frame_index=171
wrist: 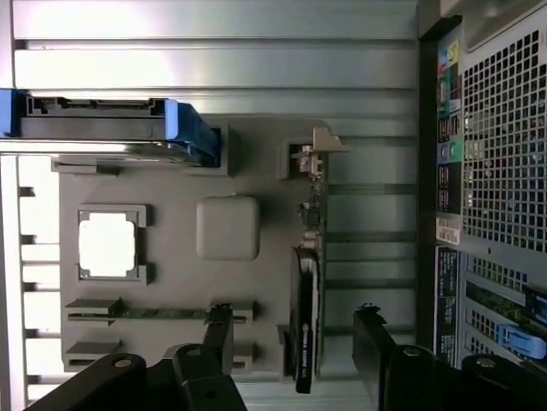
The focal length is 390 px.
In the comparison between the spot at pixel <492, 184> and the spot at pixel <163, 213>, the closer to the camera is the spot at pixel <492, 184>.
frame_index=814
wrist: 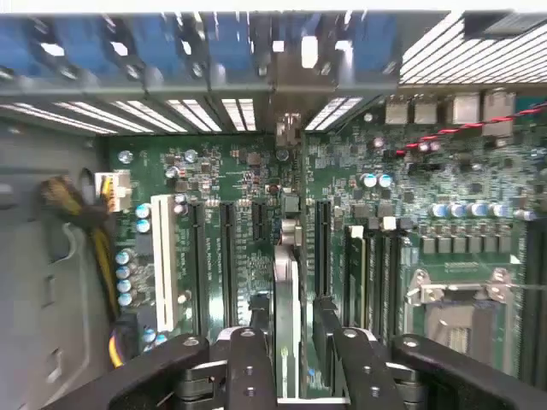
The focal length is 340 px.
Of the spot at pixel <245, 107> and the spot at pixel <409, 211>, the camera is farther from the spot at pixel <409, 211>.
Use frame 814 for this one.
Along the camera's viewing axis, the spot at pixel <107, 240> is 20.7cm out.
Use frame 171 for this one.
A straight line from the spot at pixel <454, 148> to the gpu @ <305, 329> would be 16.4cm long.
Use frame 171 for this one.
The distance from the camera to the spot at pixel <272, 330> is 32.6cm.
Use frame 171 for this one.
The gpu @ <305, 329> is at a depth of 24.9cm.
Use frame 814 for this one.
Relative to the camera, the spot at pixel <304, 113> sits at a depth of 14.8cm.
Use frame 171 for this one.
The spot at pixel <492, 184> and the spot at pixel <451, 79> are 8.8cm apart.
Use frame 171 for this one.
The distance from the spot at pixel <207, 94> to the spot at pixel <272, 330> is 20.2cm.
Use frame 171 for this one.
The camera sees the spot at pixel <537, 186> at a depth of 19.5cm.
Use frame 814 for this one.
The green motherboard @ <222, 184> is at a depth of 21.8cm.
